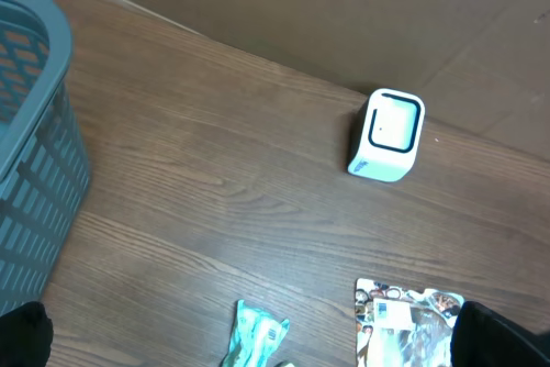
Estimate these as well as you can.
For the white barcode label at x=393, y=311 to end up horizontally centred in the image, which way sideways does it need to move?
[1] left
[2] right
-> 1
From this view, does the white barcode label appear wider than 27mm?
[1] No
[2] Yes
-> 2
